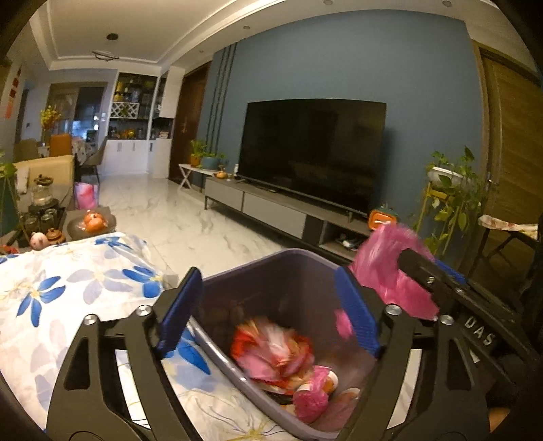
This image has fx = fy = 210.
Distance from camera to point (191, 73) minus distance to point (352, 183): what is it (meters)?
In this image, point (191, 73) is behind point (352, 183) by roughly 1.70 m.
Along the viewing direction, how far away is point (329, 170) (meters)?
From the lens, point (329, 170) is about 1.50 m away.
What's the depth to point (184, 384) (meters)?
In this image, the depth of point (184, 384) is roughly 0.12 m.
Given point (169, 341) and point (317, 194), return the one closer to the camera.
Point (169, 341) and point (317, 194) differ in depth, and the closer of them is point (169, 341).
